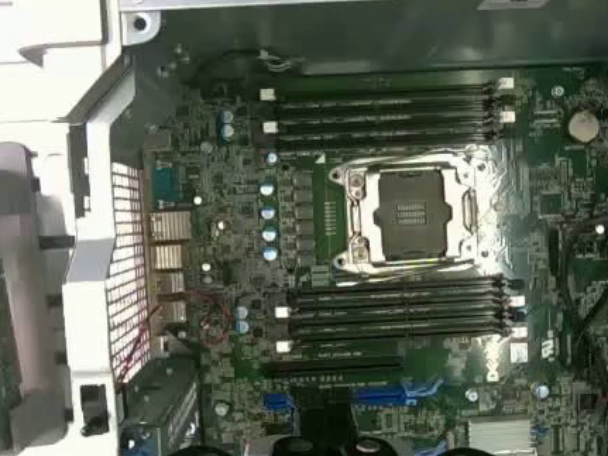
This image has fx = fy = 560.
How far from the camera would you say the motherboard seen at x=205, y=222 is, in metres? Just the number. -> 0.359
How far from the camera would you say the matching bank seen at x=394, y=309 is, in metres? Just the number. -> 0.360
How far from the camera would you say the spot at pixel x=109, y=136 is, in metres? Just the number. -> 0.224
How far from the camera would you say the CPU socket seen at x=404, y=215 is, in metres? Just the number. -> 0.358
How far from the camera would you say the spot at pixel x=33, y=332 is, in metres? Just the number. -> 0.371
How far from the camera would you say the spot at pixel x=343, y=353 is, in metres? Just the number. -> 0.362
